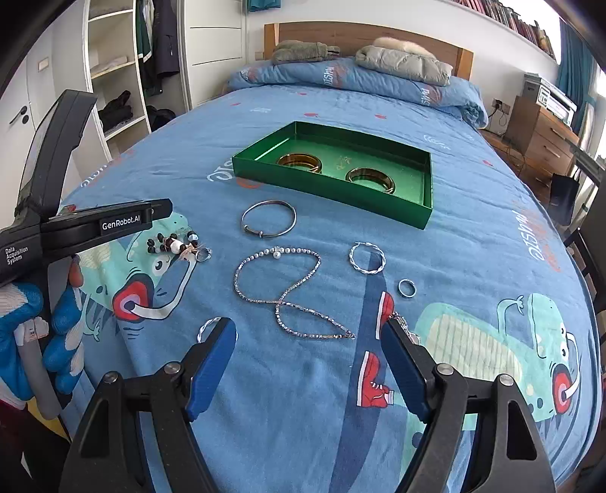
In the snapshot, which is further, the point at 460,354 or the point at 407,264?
the point at 407,264

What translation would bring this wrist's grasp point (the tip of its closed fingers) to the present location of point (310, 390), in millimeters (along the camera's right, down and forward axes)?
(1, 68, 36)

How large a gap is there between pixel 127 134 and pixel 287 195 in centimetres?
153.5

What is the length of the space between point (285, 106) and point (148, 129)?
0.96 metres

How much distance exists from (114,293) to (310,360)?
0.817ft

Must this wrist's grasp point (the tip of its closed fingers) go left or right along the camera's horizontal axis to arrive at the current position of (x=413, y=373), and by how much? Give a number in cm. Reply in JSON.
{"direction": "right", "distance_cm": 3.9}

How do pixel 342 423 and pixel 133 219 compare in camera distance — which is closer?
pixel 133 219

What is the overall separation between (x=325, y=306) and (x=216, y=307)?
10.6 centimetres

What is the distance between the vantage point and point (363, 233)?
0.881 feet

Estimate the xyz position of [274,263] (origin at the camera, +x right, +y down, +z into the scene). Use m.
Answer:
(-0.036, 0.005, 0.244)

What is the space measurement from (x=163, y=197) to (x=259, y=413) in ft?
1.16

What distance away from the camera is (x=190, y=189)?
13.26 inches

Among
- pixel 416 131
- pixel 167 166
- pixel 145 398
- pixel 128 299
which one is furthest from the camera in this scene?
pixel 416 131

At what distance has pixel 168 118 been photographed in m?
1.18

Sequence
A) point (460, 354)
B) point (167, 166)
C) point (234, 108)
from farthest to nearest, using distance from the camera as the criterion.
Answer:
point (234, 108), point (167, 166), point (460, 354)

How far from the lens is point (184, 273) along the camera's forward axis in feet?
0.79

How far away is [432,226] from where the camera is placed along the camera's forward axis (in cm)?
28.5

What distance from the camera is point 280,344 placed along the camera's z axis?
7.53 inches

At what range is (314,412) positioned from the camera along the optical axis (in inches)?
6.06

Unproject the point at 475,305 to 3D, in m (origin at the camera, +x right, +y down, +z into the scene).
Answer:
(0.186, 0.052, 0.208)

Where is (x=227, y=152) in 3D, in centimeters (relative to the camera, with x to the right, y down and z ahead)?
(-16.5, -21.7, 42.2)

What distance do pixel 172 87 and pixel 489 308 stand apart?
1872mm

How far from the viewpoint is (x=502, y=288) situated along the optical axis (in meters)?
0.22

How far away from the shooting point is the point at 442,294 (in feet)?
0.72

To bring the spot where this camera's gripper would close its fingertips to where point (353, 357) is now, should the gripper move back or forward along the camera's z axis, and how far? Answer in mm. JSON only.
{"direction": "forward", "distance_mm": 54}

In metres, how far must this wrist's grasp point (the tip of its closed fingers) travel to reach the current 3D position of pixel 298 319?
0.08
